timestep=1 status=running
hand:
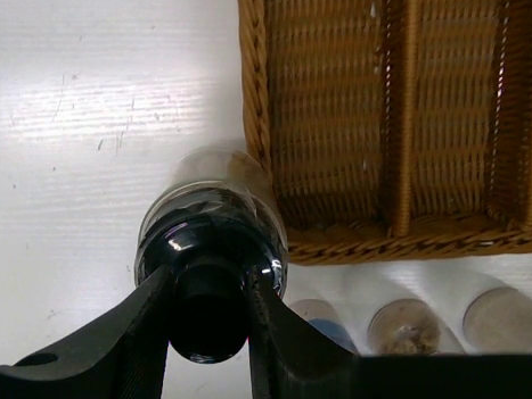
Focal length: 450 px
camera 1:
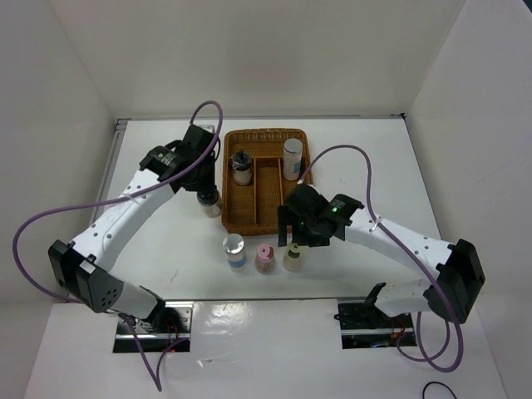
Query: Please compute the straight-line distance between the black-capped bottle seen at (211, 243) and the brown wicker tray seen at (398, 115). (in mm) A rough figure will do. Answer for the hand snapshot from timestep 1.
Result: About 206 millimetres.
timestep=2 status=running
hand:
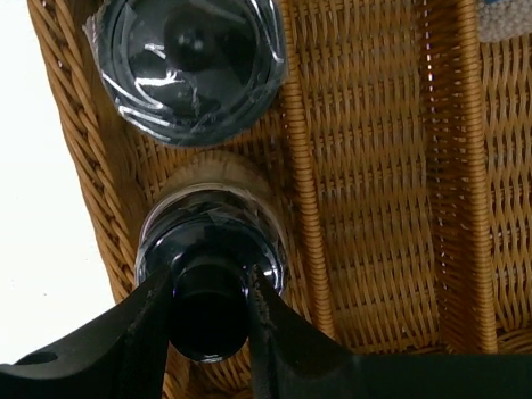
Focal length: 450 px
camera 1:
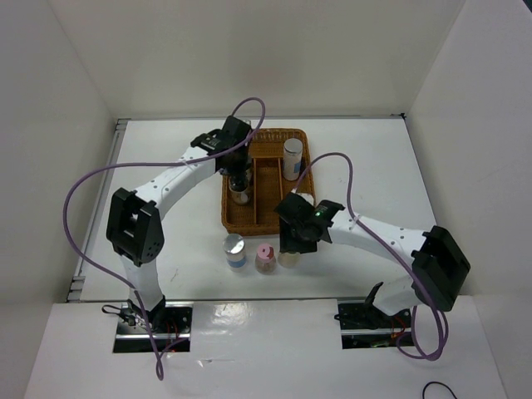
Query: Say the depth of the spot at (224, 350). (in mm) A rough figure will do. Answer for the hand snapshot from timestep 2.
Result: Depth: 130 millimetres.
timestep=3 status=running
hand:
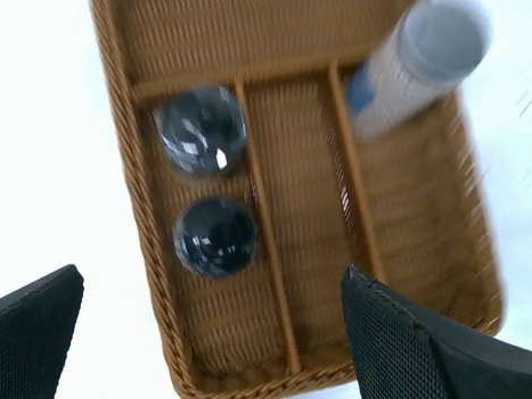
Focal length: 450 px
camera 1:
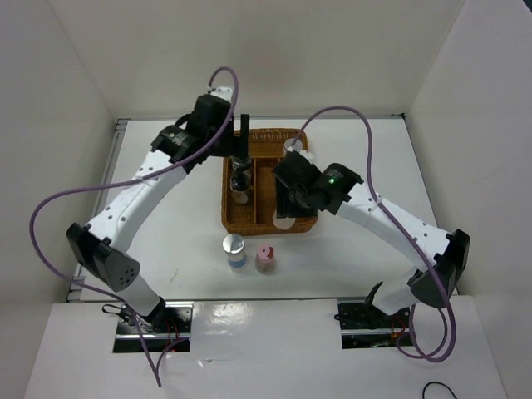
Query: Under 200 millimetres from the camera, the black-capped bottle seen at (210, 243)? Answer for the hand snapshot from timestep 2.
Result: yep
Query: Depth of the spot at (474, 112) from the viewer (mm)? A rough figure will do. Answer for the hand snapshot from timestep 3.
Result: Maybe 477 millimetres.
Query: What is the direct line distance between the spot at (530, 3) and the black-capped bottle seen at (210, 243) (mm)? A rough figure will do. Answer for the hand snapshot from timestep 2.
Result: Close to 169 millimetres.
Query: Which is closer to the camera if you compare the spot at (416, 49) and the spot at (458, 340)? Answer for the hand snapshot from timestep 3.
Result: That's the spot at (458, 340).
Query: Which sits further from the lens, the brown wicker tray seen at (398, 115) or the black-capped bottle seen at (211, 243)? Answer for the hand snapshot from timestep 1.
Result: Looks like the brown wicker tray.
